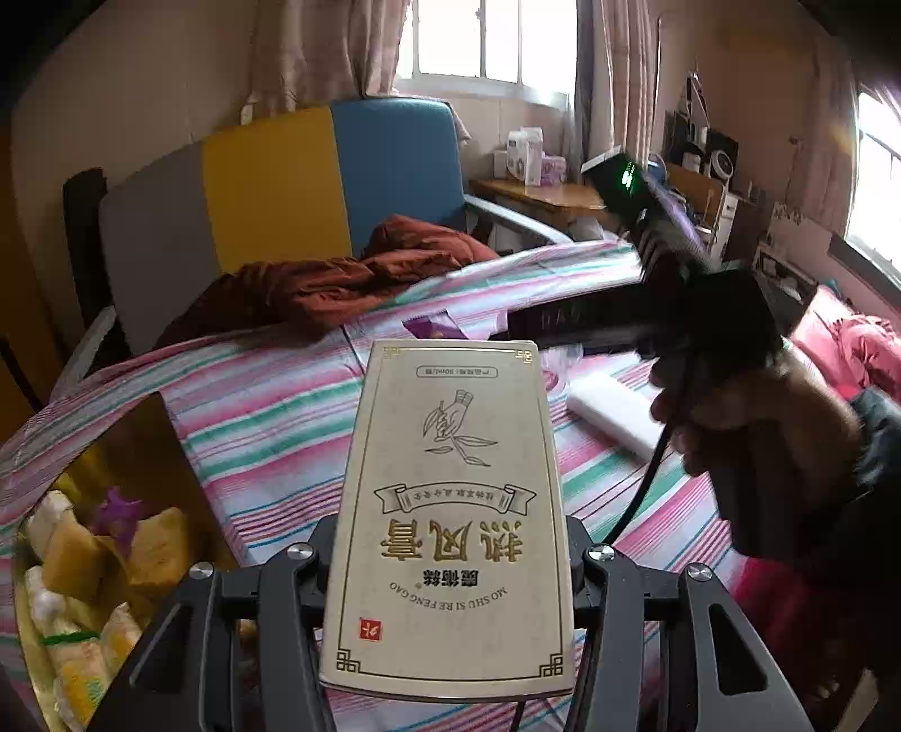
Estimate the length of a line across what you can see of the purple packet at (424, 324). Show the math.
Physical span ≈ 6.0 cm
Opposite edges: (402, 324), (457, 325)
Span in pixels = sqrt((457 - 402)^2 + (325 - 324)^2) = 55 px
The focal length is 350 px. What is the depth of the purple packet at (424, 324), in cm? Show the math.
Depth = focal length * physical span / span in pixels = 350 * 6.0 / 55 = 38.2 cm
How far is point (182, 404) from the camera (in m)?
0.31
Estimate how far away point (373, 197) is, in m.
0.85
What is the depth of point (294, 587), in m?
0.06
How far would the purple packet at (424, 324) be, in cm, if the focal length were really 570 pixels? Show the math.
Depth = focal length * physical span / span in pixels = 570 * 6.0 / 55 = 62.2 cm
